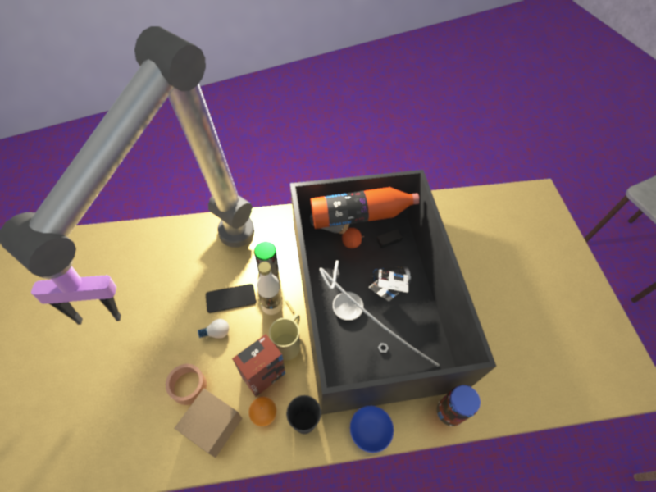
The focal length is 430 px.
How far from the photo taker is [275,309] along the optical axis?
4.052 ft

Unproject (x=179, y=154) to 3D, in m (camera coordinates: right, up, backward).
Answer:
(-0.931, 0.572, -2.687)

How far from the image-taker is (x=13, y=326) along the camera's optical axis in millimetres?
1217

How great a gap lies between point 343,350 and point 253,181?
5.305 feet

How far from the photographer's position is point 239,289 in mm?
1292

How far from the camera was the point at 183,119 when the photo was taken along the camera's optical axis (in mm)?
933

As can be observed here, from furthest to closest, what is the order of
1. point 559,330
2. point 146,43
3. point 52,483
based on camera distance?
point 559,330 → point 52,483 → point 146,43

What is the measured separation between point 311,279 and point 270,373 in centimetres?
34.3

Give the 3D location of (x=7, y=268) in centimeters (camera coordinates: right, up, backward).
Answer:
(-98.1, -6.9, -131.5)

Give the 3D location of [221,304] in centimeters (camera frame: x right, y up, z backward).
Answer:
(-31.2, -17.2, -126.3)

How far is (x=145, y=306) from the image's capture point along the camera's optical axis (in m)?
1.262

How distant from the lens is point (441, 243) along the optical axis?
3.876 ft

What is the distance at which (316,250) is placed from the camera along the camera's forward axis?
1.379 metres

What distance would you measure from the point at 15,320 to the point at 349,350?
95.9 centimetres

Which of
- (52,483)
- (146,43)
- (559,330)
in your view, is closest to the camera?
(146,43)

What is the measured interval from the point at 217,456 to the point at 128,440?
22.8cm

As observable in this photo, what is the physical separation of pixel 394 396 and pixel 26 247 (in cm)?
85.4

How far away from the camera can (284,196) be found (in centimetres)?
253.4

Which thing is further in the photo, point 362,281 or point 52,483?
point 362,281

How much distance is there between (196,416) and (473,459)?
131.4 cm

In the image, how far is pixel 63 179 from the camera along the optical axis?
0.804 meters

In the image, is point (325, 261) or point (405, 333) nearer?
point (405, 333)

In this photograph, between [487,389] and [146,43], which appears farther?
[487,389]
